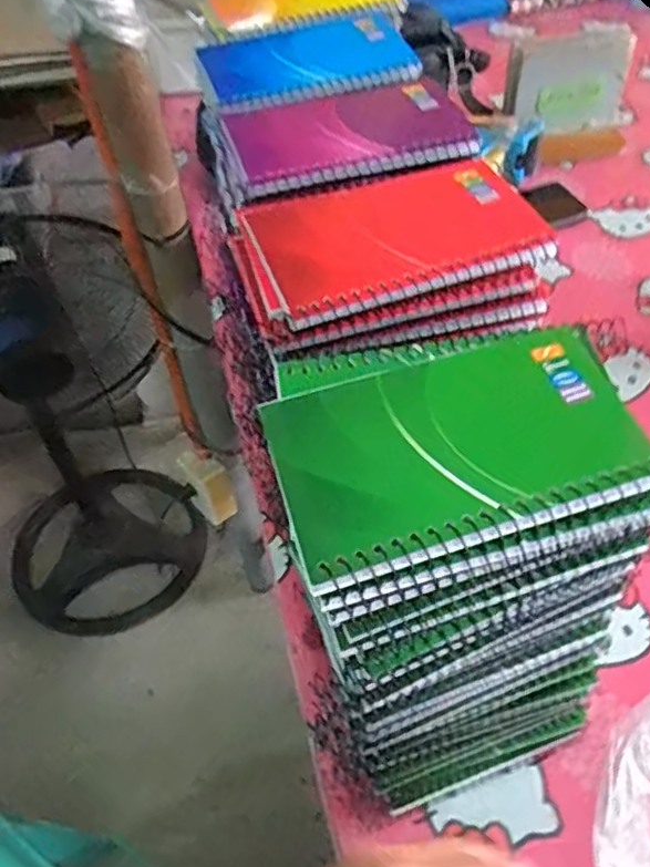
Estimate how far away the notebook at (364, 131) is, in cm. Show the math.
Opposite edges: (226, 159), (464, 113)
True size ≈ 14.0 cm
Size in the image = sqrt((464 - 226)^2 + (159 - 113)^2) = 242 px
Focal length ≈ 710 px
Distance from the camera = focal length * true size / size in the image = 710 * 14.0 / 242 = 41.1 cm
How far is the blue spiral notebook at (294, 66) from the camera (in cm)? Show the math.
Opposite edges: (199, 82), (409, 45)
True size ≈ 13.9 cm
Size in the image = sqrt((409 - 199)^2 + (82 - 45)^2) = 213 px
Distance from the camera = focal length * true size / size in the image = 710 * 13.9 / 213 = 46.3 cm
